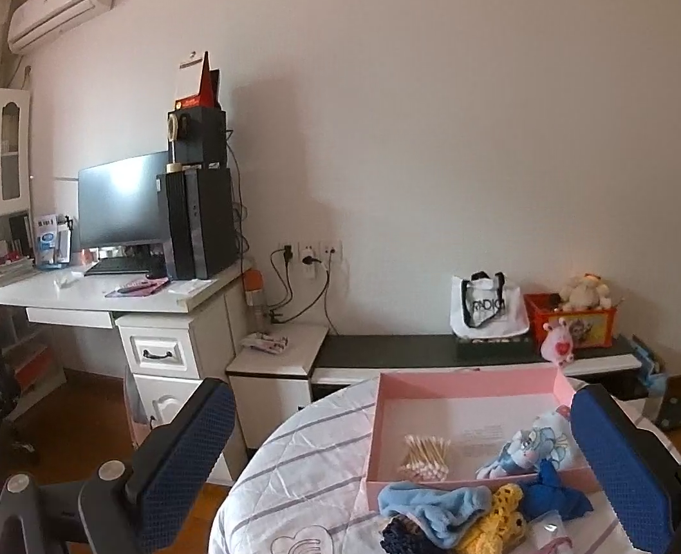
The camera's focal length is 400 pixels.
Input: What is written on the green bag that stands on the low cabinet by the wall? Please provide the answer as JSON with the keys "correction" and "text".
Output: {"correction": "The bag is white with black handles, not green.", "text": "The visible lettering appears to read 'RADIO', although it is partly obscured."}
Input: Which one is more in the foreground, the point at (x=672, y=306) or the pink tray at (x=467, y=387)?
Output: The pink tray at (x=467, y=387).
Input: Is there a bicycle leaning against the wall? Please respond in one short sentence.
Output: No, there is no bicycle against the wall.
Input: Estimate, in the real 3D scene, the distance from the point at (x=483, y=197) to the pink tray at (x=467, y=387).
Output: 1.22 metres.
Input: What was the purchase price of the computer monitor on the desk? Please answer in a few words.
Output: Cannot be determined from the photo.
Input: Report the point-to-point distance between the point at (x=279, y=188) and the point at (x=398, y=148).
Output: 0.54 metres.
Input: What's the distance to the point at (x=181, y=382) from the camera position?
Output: 1.39 metres.
